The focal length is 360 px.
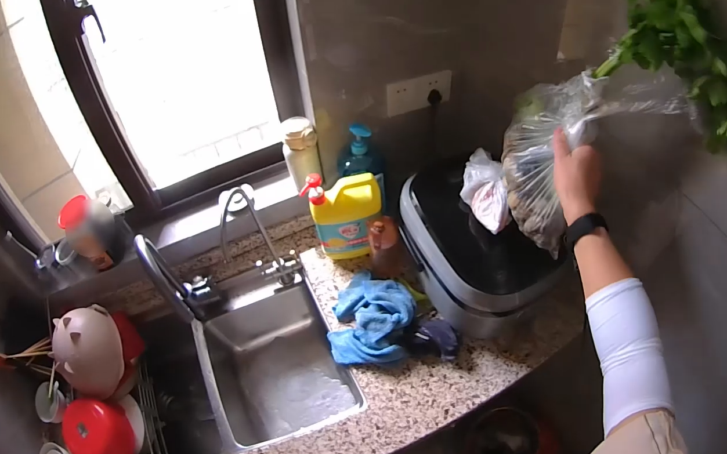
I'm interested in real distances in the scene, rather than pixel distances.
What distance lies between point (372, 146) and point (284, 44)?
31.2cm

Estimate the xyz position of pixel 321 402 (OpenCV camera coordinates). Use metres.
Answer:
(-0.118, 0.459, 0.849)

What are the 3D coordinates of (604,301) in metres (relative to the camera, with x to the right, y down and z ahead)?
(0.272, 0.094, 0.336)

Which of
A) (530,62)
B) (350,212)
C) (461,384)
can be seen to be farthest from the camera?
(530,62)

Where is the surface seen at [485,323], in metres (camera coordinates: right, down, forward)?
(0.229, 0.190, 0.640)

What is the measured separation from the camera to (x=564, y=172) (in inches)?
16.28

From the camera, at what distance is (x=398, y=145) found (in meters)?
0.815

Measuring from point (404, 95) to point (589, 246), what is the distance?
0.558 metres

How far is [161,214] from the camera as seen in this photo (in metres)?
0.870

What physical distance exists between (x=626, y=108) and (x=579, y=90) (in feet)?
0.235

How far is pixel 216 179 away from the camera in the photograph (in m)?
0.860

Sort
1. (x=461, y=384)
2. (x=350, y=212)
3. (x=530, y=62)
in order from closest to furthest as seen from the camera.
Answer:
(x=461, y=384) → (x=350, y=212) → (x=530, y=62)

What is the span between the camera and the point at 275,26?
0.652 m

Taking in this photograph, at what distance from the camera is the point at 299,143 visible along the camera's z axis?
0.758m

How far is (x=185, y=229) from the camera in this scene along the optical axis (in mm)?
829

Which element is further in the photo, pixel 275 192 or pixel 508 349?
pixel 275 192

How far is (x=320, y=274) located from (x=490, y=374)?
448 mm

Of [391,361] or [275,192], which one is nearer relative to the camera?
[391,361]

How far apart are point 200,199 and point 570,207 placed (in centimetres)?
84.4

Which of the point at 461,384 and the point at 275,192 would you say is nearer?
the point at 461,384

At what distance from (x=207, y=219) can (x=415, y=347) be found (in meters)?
0.586

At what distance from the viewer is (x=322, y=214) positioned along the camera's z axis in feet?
2.410

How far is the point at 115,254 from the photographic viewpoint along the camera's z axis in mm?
749
